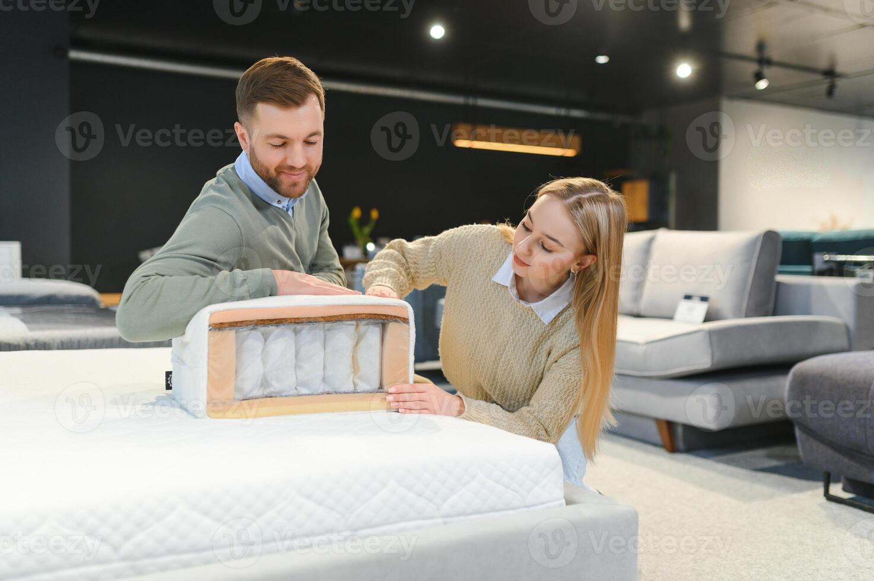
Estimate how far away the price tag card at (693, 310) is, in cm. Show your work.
Edges: (676, 309), (708, 309)
Real size ≈ 16.8 cm
Size in pixels = 708 - 676 = 32 px
Focal length ≈ 710 px
Distance = focal length · real size / size in pixels = 710 · 16.8 / 32 = 372.8 cm
